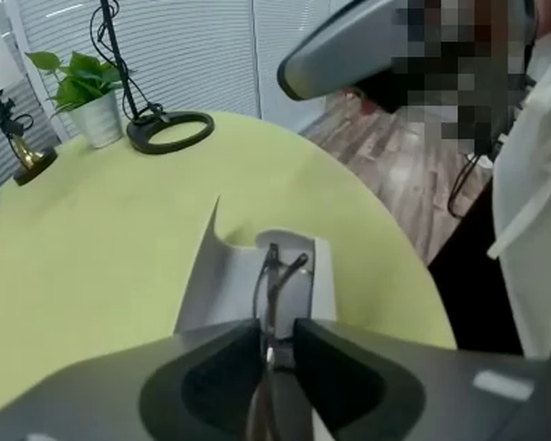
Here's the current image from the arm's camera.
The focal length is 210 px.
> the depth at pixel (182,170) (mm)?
267 mm
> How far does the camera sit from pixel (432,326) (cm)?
12.8 cm
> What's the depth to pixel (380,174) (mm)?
1476 mm
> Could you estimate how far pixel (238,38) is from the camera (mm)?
912 mm
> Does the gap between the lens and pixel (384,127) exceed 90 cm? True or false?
True
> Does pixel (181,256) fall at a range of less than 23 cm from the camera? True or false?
True
